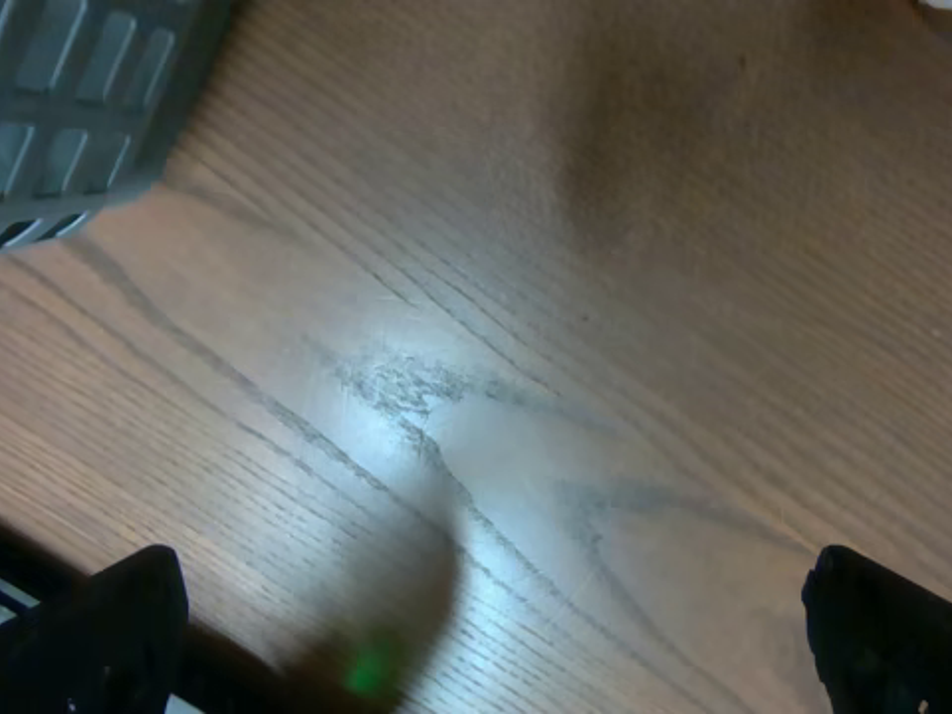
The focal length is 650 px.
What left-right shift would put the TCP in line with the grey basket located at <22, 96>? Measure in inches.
Left by 4.5 inches

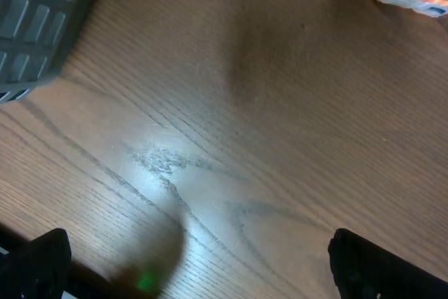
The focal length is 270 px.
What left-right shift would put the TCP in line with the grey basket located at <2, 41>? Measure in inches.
Left by 4.5 inches

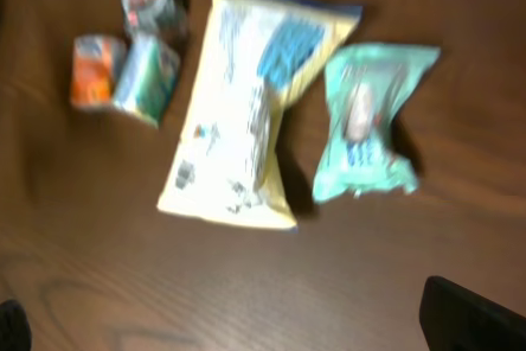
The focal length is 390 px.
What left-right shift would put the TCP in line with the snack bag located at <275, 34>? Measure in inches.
Right by 1.8 inches

